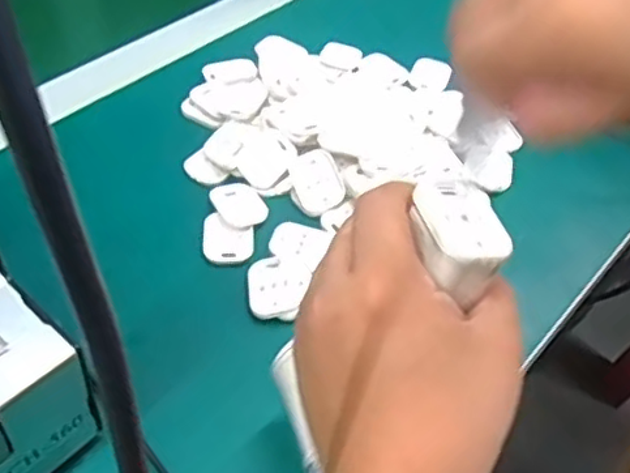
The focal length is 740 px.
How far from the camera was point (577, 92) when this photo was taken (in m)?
0.248

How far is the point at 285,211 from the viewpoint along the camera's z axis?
0.478 metres

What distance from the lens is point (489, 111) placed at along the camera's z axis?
0.271 m

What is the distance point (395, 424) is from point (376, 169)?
0.262 meters

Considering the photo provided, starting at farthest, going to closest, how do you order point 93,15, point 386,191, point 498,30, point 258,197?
point 93,15 > point 258,197 > point 386,191 > point 498,30

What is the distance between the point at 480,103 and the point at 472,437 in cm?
11.9

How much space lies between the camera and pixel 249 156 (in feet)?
1.618

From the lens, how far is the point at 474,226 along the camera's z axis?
0.265 m

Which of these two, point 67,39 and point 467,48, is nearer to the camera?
point 467,48

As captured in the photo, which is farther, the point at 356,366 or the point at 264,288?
the point at 264,288

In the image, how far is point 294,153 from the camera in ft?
1.616

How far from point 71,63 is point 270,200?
673 mm

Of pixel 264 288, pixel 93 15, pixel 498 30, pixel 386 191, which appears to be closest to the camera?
pixel 498 30

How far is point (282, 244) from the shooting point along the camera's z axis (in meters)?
0.457

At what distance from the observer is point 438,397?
10.02 inches

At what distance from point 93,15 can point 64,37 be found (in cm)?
5.0

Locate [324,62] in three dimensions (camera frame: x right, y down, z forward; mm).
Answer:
(7, -136, 580)

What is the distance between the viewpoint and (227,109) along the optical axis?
0.523 meters

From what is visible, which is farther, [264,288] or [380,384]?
[264,288]

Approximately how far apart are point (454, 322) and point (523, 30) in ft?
0.333

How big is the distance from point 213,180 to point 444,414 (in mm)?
274

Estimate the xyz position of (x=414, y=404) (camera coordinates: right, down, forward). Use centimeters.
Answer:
(3.4, 5.7, 25.2)

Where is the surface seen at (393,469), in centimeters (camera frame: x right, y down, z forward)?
(2.6, 7.7, 24.6)
